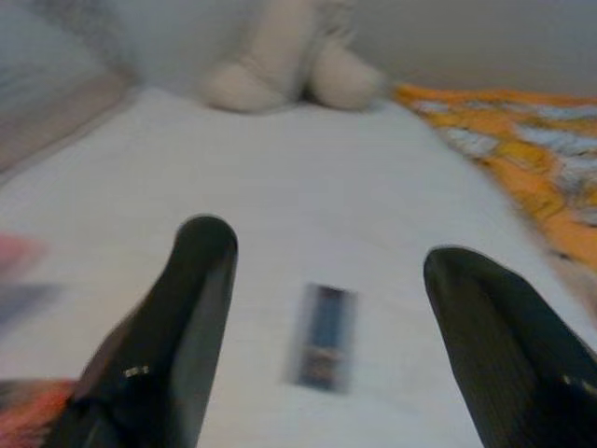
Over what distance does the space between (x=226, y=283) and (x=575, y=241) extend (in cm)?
52.8

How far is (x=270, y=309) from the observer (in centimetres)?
38.2

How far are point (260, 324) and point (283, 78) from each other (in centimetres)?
73.1

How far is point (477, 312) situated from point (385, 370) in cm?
27.4

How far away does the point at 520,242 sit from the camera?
0.51 metres

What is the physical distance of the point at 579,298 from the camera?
41.1 centimetres

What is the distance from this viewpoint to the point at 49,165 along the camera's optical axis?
640 mm

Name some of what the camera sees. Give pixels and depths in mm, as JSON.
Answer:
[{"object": "small dark remote", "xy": [324, 333], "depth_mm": 360}]

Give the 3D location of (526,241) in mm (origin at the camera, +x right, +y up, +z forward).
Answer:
(304, -20, 510)

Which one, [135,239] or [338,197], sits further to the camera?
[338,197]

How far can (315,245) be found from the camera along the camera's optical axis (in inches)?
18.87

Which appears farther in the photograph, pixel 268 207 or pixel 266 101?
pixel 266 101

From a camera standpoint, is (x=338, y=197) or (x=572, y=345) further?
(x=338, y=197)

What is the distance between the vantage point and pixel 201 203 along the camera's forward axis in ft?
1.82

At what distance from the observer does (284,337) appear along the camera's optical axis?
1.157 ft

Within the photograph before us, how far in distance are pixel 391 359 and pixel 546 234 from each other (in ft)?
1.01

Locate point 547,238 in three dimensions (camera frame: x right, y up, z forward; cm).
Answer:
(31.8, -1.6, 48.9)

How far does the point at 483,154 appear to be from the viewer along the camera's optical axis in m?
0.74
